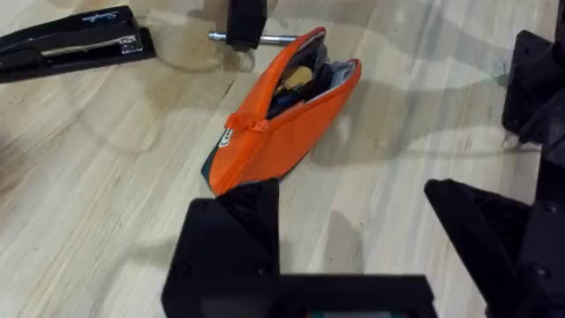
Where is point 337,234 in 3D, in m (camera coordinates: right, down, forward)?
(0.070, 0.087, 0.387)

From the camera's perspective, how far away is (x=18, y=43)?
0.346 m

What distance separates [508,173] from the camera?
1.501ft

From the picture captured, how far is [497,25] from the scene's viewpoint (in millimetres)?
548

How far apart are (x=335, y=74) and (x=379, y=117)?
93 millimetres

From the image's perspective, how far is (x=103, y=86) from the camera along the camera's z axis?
396 millimetres

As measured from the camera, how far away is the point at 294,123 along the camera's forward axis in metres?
0.331

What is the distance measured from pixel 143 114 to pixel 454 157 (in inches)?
16.46

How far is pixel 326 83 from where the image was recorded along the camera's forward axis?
1.342ft

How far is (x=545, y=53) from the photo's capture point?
0.468 m

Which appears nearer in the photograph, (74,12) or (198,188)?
(198,188)

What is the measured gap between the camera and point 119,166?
36.9 cm

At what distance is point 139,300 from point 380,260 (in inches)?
10.70

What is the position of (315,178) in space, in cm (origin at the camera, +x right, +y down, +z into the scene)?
(4.5, 2.1, 40.5)

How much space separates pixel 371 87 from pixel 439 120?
4.33 inches

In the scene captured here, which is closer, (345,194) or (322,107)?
(322,107)

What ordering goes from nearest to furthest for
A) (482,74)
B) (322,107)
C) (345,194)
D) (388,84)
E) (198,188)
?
(322,107)
(198,188)
(345,194)
(388,84)
(482,74)

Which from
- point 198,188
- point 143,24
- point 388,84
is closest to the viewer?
point 198,188

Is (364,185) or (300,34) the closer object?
(364,185)

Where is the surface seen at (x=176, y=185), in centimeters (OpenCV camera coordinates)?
(-12.0, 2.7, 37.3)

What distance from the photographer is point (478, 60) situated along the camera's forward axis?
51.6 cm

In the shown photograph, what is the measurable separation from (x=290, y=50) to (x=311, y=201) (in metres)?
0.177

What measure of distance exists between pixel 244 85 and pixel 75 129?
209 millimetres
